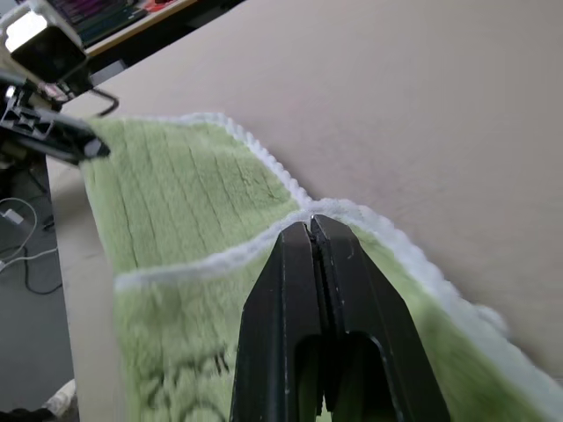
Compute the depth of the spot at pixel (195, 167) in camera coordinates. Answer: about 22.1 cm
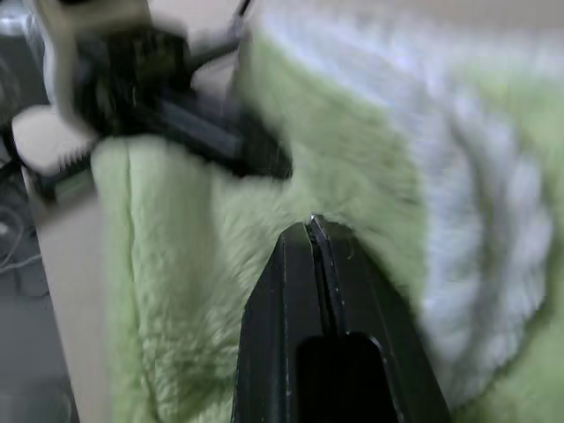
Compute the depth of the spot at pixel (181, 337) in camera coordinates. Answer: about 7.8 cm
